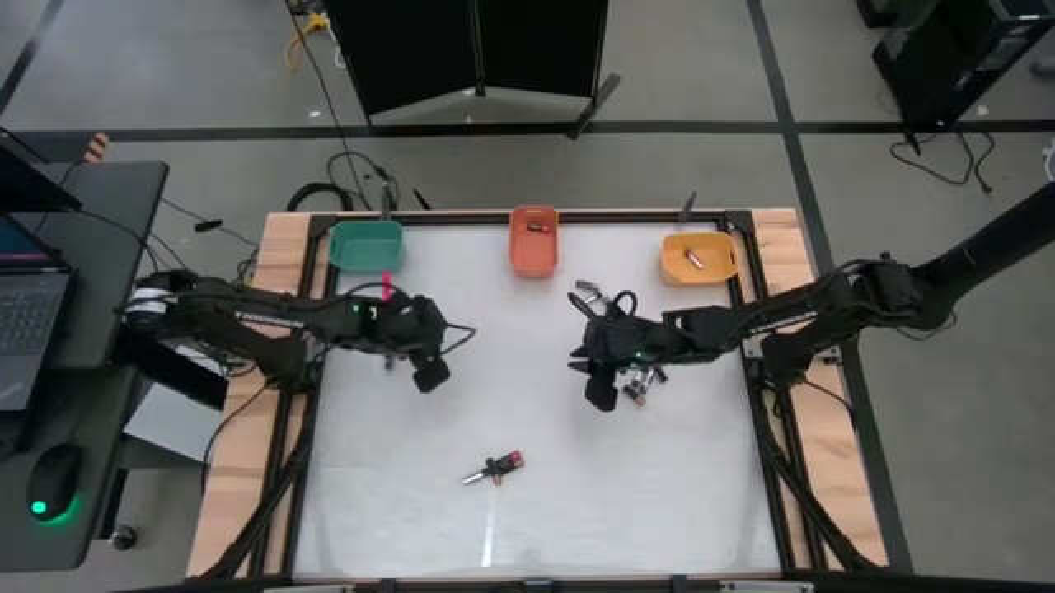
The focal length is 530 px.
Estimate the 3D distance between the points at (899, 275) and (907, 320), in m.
0.060
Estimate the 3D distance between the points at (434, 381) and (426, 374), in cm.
1.9
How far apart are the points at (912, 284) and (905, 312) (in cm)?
3.9
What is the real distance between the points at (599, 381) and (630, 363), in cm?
5.9
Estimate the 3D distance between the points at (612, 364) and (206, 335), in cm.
61.8
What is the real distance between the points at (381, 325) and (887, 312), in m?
0.697
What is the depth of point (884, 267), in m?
0.696
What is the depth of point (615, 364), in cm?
86.3
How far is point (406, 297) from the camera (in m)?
0.954
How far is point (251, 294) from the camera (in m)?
0.708
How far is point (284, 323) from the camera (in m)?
0.736
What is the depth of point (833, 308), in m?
0.677
